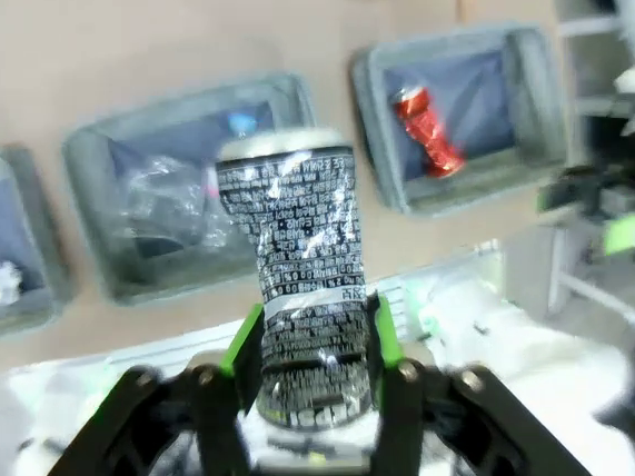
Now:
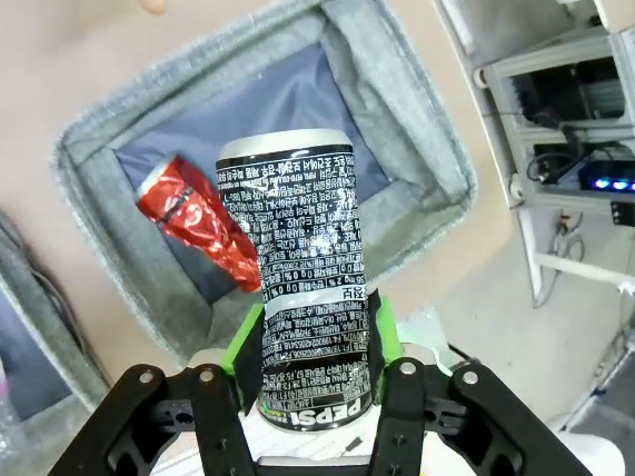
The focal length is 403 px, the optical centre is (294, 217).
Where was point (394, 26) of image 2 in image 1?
[550, 56]
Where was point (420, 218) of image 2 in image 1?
[531, 168]
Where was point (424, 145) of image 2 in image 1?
[546, 125]
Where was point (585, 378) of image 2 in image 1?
hidden
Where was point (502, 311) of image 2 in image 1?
hidden
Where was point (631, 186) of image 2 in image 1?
out of view
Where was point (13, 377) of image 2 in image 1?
hidden
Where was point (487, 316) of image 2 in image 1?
hidden
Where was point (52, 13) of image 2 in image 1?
out of view
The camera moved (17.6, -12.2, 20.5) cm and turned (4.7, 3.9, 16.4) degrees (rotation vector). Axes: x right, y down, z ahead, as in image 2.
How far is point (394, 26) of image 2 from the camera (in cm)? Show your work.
Match in image 1: (550, 56)
Lens distortion: too large to triangulate
Depth ≈ 29.5 cm
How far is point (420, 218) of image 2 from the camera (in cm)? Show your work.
Match in image 1: (531, 168)
Lens distortion: too large to triangulate
Depth ≈ 36.1 cm
